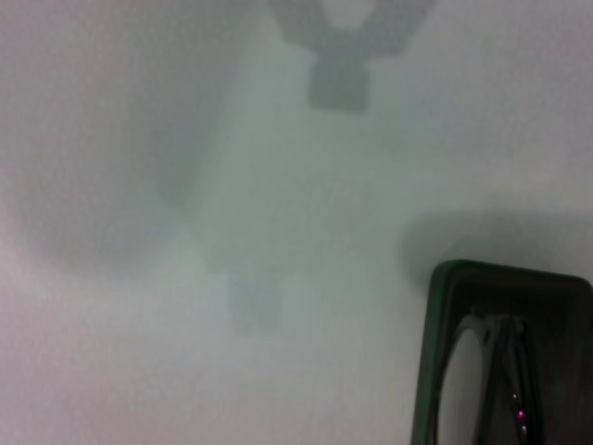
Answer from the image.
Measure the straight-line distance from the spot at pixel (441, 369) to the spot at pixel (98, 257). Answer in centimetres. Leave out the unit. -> 14.7
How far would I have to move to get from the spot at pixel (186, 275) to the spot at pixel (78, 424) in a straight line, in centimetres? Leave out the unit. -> 7.0
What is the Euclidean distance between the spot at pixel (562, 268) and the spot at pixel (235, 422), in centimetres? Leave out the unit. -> 15.9
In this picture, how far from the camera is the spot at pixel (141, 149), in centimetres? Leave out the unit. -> 22.9
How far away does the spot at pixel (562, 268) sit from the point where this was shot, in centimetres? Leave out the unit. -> 25.5
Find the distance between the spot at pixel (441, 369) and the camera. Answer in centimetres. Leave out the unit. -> 23.4
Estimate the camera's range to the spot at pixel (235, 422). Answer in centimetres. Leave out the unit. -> 23.1
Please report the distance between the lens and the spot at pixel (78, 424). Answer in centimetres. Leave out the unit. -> 22.2
